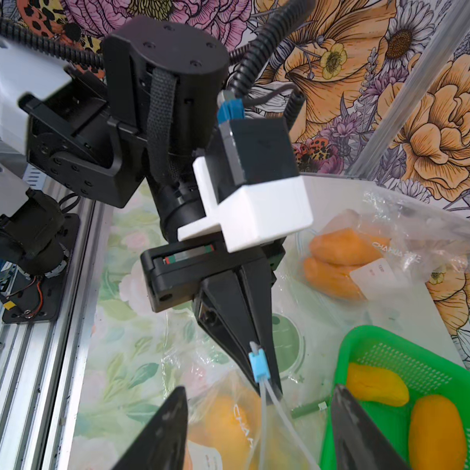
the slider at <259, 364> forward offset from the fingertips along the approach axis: 46 mm
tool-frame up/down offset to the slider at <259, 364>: down by 38 mm
